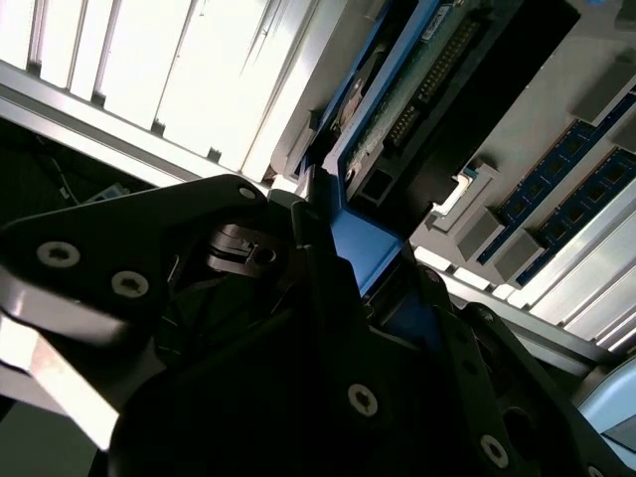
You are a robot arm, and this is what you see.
Compute the depth of the spot at 345,79 in camera coordinates. (Unit: centimetres) Reply in plain English. Answer: The distance from the camera to the spot at 345,79 is 23.0 cm.
Give the range difference of the spot at 584,117 relative to the spot at 29,363. (Unit: centimetres) Reply in plain English. Answer: The depth offset of the spot at 584,117 relative to the spot at 29,363 is 16.1 cm.
What's the length of the vector from the spot at 584,117 to the spot at 418,273 (centimetres)? Reply in plain English. Answer: The vector from the spot at 584,117 to the spot at 418,273 has a length of 18.2 cm.
Length of the straight line joining the spot at 29,363 and the spot at 608,297 (centimetres)? Reply in plain English. Answer: In the real scene, the spot at 29,363 and the spot at 608,297 are separated by 38.8 cm, point to point.
How far does the spot at 72,130 lie from the point of view of this shot (centimetres)? Reply in plain English. Answer: The spot at 72,130 lies at roughly 26.0 cm from the camera.
hey which is further back, the spot at 418,273 or the spot at 93,238
Reply in plain English. Answer: Of the pair the spot at 418,273 and the spot at 93,238, the one farther out is the spot at 418,273.
